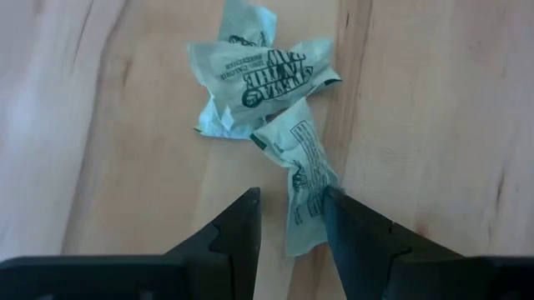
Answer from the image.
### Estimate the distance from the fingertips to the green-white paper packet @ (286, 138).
Approximately 2.7 centimetres

